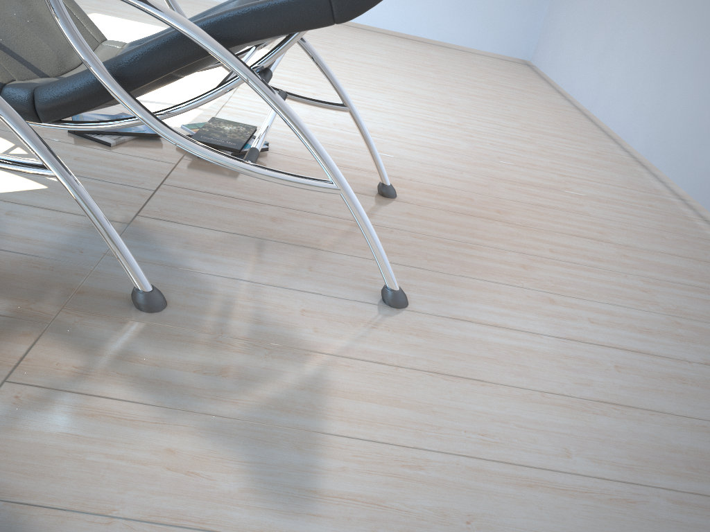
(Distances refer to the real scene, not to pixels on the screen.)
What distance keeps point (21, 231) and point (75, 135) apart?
75 cm

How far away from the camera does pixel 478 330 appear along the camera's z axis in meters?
1.64

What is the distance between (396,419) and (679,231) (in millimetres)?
1964

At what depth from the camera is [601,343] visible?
1.71 meters

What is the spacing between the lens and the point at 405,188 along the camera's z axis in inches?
96.1

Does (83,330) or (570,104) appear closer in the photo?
(83,330)

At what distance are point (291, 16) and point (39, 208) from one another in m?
0.92

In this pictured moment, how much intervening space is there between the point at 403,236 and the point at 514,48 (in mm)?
4618

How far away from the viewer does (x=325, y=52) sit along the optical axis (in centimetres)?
453

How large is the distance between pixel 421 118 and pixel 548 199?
105 centimetres

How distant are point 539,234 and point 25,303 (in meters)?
1.72

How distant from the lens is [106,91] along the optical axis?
1451 millimetres

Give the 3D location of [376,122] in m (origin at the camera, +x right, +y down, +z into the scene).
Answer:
(0.11, -0.74, 3.18)

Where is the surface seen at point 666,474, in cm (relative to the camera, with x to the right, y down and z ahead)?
(66, 44, 130)

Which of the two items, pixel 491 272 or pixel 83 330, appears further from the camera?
pixel 491 272

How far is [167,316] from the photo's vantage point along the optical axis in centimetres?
142

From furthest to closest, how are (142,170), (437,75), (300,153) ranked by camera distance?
(437,75)
(300,153)
(142,170)

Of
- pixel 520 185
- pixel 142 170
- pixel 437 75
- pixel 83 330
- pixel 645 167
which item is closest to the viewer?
pixel 83 330

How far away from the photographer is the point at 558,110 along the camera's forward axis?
173 inches

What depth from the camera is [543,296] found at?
1.88 metres

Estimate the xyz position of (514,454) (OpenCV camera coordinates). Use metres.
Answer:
(0.32, 0.39, 1.25)

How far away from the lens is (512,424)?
1.33 meters

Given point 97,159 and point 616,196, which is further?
point 616,196
